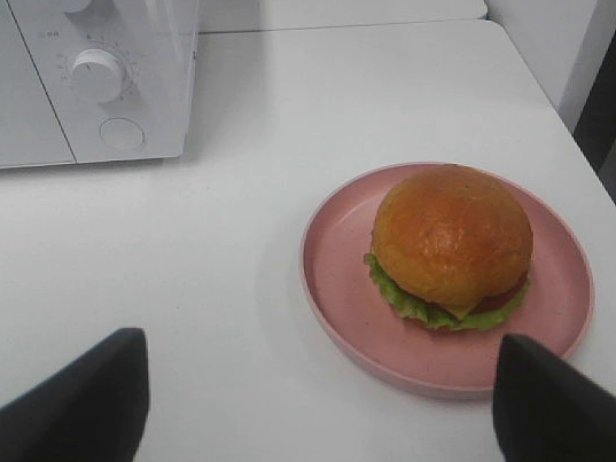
In terms of distance to the camera, between the burger @ <452, 244> and the pink plate @ <343, 295> the larger belongs to the pink plate.
The direct distance between the spot at <69, 438> and the burger @ <452, 244> works out to 10 inches.
The depth of the spot at <69, 438> is 3 inches.
Of the spot at <108, 419> and the spot at <359, 206>, the more remote from the camera is the spot at <359, 206>.
Measured from the camera, the spot at <475, 2> is 27 inches away.
The photo places the spot at <598, 288> at a depth of 16 inches.
The range from the camera to the spot at <610, 247> is 17 inches.
In this image, the depth of the spot at <114, 435> is roughly 4 inches.
